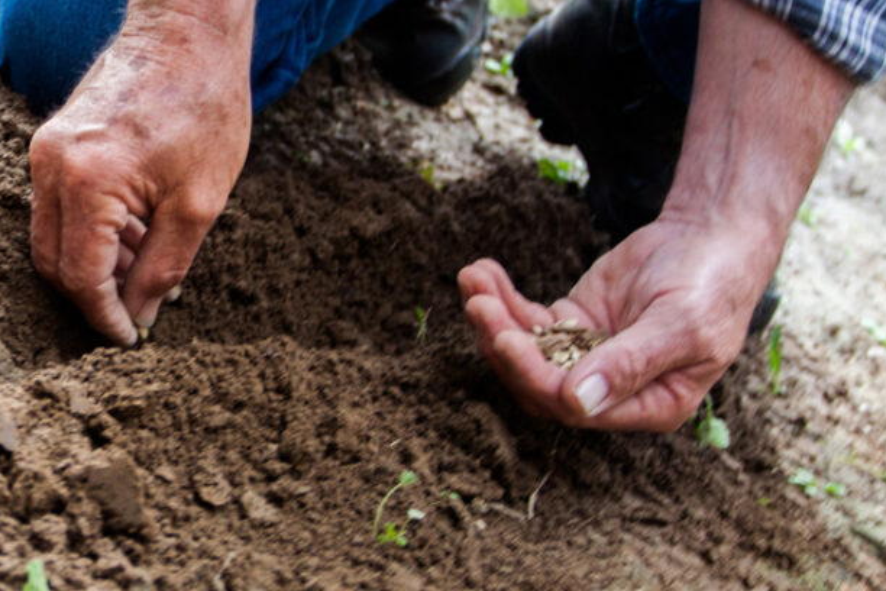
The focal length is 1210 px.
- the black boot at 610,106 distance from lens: 80.8 cm
